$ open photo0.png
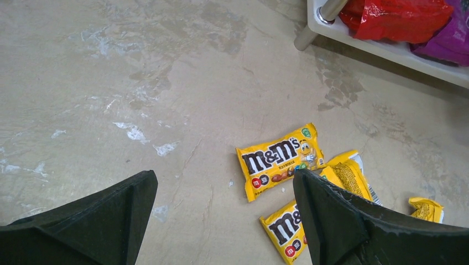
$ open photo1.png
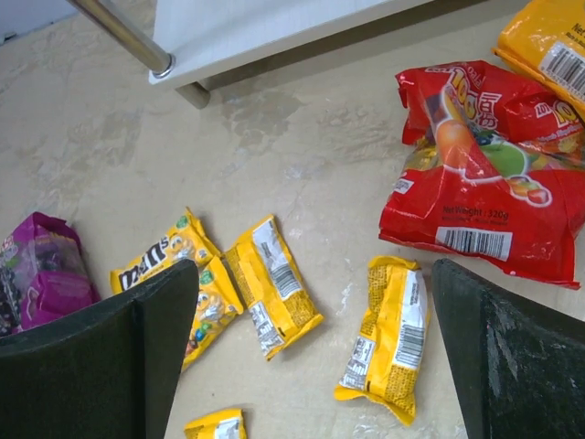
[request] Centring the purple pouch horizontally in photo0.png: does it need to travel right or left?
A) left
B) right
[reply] A)
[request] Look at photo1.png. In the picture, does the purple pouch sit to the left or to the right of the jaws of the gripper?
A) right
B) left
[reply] B)
